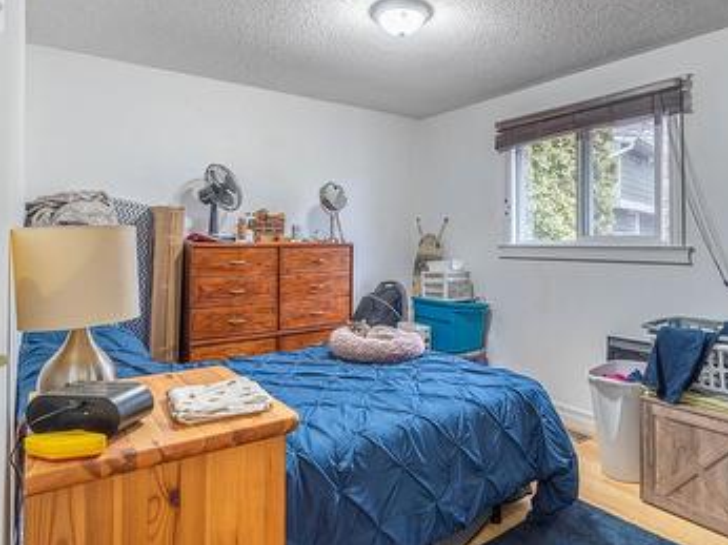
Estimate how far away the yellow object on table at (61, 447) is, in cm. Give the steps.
Endpoints: (23, 448), (108, 443)
Real span ≈ 12.6 cm
Apparent span = √((108 - 23)² + (448 - 443)²) = 85 px
Focal length ≈ 510 px
Distance from the camera = focal length · real span / apparent span = 510 · 12.6 / 85 = 75.6 cm
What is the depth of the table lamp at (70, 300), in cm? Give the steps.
Endpoints: (53, 225), (53, 390)
Real span ≈ 32.0 cm
Apparent span = 390 - 225 = 165 px
Distance from the camera = focal length · real span / apparent span = 510 · 32.0 / 165 = 98.9 cm
